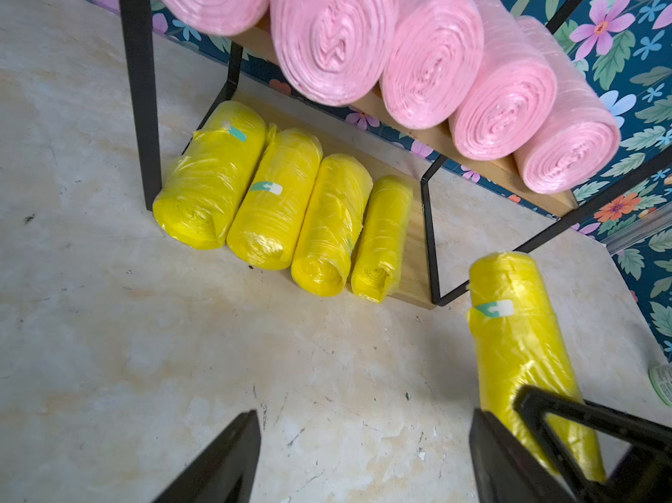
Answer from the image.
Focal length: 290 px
With 90 mm more along my pointing direction, would I still be short of the shelved yellow roll located at <331, 230>? (yes/no)
Yes
How far are you from the pink trash-bag roll located at <573, 145>? Measure from the fingertips. Use millimetres.
I'd put it at 178 mm.
What direction, left or right, puts the gripper in line with the shelved yellow roll located at <331, 230>?
It's left for the shelved yellow roll located at <331, 230>.
